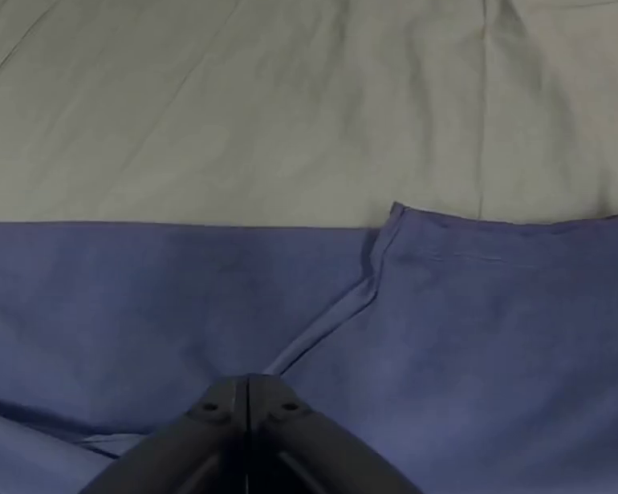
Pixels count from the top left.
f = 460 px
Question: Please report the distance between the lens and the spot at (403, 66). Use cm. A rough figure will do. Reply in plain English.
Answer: Around 30 centimeters.

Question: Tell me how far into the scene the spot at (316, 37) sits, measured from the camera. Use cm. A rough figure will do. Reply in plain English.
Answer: I'd say 33 centimeters.

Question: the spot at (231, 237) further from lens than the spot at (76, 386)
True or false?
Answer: True.

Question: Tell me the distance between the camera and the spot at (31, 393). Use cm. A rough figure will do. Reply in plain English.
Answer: Roughly 21 centimeters from the viewpoint.

